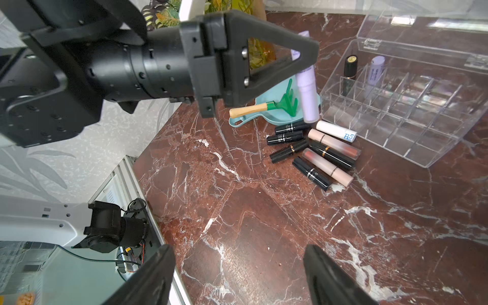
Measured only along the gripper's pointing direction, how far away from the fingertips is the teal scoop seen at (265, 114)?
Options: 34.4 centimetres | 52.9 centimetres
34.4 centimetres

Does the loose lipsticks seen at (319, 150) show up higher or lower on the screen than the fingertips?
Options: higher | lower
higher

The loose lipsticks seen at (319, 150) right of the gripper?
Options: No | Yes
Yes

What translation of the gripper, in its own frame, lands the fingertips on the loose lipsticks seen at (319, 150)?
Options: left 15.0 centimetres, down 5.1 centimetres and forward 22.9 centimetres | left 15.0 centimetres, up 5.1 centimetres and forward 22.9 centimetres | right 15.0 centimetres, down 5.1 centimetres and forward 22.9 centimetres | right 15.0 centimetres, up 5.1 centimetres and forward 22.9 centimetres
right 15.0 centimetres, down 5.1 centimetres and forward 22.9 centimetres

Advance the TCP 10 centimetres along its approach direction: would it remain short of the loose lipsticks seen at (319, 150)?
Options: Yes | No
Yes

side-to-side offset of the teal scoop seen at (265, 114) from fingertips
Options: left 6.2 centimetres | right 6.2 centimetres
right 6.2 centimetres

